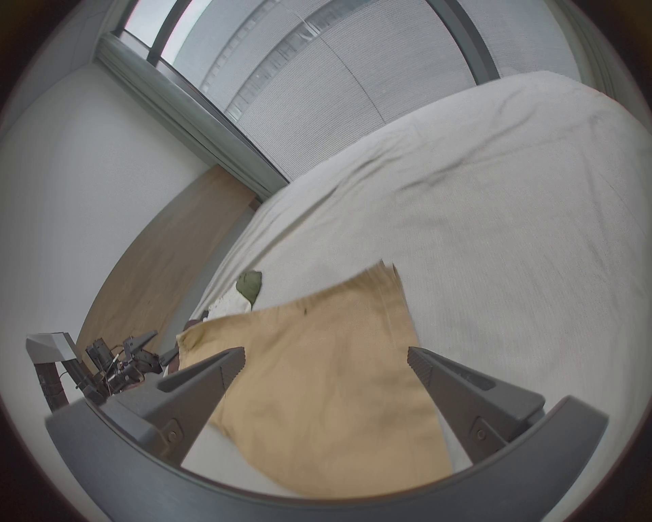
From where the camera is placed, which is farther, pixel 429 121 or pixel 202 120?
pixel 202 120

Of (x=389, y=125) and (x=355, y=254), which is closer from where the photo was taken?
(x=355, y=254)

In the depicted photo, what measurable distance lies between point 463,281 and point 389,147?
19.16 inches

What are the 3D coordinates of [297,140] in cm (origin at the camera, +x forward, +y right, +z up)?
(96.5, -17.4, 75.5)

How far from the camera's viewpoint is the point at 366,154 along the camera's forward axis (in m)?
0.539

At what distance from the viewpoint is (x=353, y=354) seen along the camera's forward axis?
0.552ft

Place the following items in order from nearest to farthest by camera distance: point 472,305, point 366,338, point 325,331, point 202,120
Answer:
point 472,305
point 366,338
point 325,331
point 202,120

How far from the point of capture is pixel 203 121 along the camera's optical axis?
775 mm

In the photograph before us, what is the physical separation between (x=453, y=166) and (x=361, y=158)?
374 mm

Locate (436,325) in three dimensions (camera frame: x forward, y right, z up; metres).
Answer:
(0.136, 0.099, -0.057)

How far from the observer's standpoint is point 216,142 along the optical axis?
2.917ft

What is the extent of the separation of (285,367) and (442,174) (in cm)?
37.0

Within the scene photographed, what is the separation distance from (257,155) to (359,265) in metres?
1.158

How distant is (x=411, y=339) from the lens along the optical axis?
143mm

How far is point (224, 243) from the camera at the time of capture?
1.027 m

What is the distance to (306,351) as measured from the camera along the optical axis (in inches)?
7.78

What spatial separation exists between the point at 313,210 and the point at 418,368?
45.7 centimetres

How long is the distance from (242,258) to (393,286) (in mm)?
648

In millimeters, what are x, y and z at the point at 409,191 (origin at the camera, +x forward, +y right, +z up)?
(272, 143, 120)

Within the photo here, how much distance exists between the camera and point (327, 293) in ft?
0.799

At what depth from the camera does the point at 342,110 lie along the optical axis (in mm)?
778

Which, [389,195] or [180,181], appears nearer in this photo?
[389,195]

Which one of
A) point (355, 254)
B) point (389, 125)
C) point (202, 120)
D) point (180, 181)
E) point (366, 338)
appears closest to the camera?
point (366, 338)
